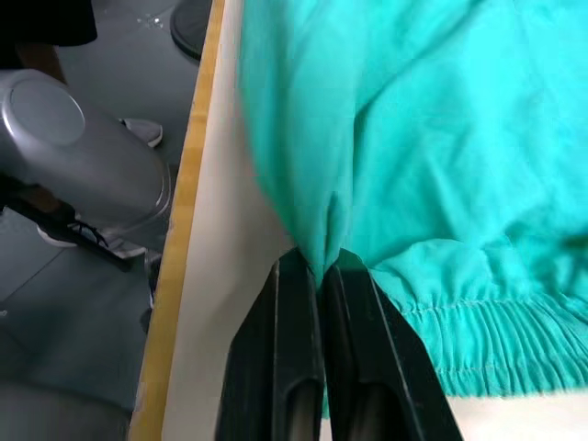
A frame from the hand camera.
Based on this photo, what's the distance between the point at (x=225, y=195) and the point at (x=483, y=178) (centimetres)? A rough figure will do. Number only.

9

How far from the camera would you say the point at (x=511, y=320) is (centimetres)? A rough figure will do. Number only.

10

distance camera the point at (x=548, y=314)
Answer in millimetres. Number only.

102

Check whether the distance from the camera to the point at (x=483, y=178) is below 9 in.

yes

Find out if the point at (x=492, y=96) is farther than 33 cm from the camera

no

